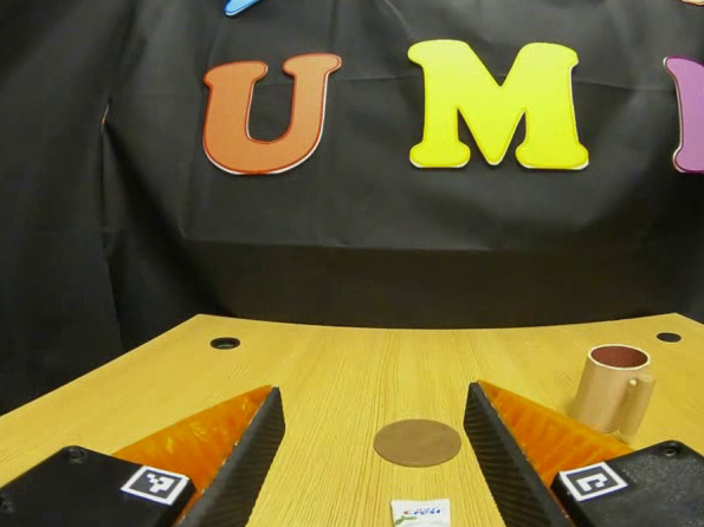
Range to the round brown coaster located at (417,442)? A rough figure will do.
Depth: 35 cm.

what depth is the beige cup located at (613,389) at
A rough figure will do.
I'd say 29 cm.

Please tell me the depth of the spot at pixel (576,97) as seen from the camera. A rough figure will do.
Approximately 57 cm.

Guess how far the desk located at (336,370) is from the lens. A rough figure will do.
It's about 53 cm away.

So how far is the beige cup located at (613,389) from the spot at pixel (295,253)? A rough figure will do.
About 56 cm, straight-line.

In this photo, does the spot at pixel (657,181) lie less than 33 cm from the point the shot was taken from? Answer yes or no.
no

